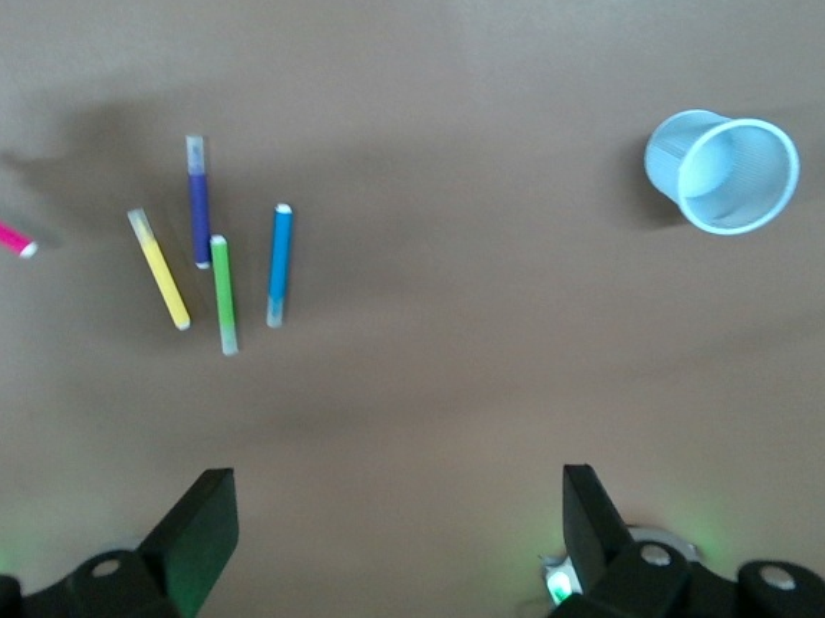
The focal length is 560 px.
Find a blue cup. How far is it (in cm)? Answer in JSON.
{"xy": [729, 171], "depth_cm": 50.2}
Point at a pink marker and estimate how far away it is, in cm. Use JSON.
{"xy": [0, 233], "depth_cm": 56.0}
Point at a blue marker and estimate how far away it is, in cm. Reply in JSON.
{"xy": [282, 211], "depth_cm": 54.4}
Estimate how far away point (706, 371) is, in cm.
59.1
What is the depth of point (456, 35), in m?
0.488
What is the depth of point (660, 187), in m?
0.490
